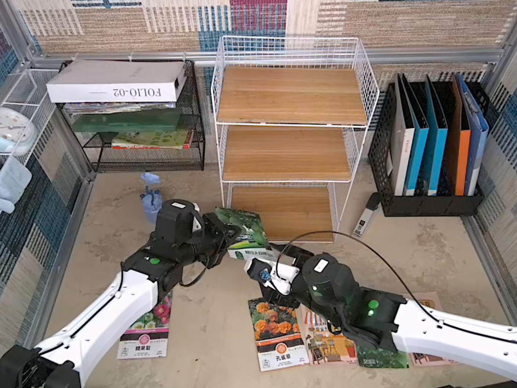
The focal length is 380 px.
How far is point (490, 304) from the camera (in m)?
0.936
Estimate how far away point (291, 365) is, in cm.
84.0
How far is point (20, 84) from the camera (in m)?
0.886
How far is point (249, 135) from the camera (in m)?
0.968
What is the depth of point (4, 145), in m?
0.742
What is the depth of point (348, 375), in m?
0.829
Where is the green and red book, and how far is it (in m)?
(182, 140), 1.029 m
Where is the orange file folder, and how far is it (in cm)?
(461, 172), 98.9 cm
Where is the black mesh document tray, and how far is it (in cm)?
(105, 159), 122.2 cm
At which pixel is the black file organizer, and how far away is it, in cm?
(427, 139), 89.9 cm
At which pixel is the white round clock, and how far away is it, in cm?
(8, 131), 76.3 cm
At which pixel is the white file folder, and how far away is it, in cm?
(404, 131), 88.2 cm
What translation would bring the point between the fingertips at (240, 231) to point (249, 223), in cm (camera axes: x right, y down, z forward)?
1.9, -1.6, 2.6
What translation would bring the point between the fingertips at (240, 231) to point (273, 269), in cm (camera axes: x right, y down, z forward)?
6.2, 4.6, -20.5
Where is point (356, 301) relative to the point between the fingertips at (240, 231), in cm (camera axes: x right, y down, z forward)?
19.0, 8.9, -23.8
